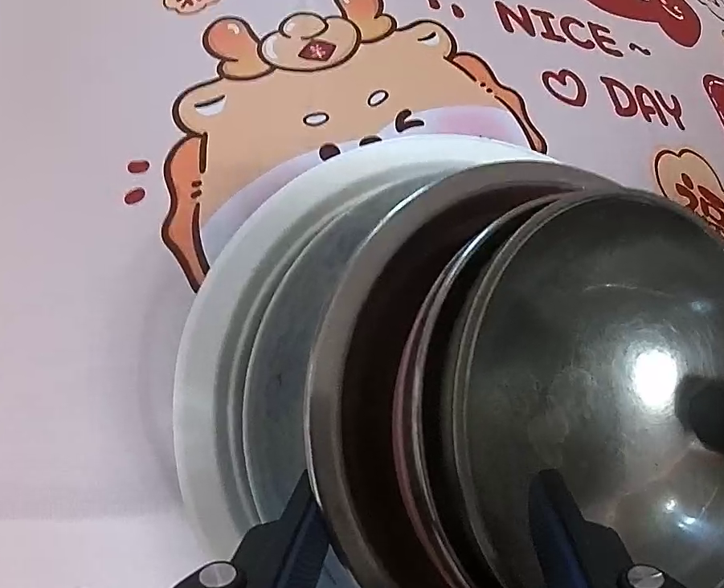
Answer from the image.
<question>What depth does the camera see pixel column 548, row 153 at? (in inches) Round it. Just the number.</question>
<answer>9</answer>
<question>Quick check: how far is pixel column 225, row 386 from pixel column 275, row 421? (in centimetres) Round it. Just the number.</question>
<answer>2</answer>
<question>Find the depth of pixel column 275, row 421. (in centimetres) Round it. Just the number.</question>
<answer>15</answer>
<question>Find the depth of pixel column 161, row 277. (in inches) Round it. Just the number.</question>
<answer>7</answer>
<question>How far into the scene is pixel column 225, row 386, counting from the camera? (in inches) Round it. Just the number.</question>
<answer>6</answer>
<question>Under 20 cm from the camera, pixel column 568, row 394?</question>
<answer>Yes</answer>
